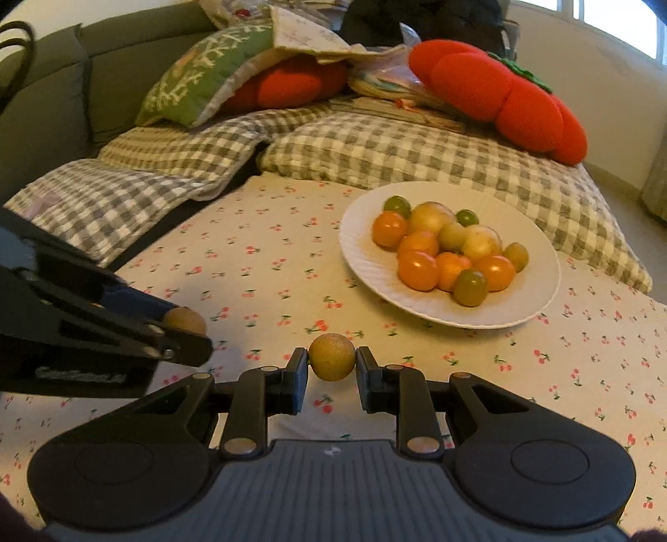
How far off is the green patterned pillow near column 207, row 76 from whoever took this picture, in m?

0.422 m

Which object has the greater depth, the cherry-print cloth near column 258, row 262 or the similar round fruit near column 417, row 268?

the cherry-print cloth

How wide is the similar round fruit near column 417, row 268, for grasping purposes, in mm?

33 mm

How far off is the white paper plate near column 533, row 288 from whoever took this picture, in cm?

22.6 cm

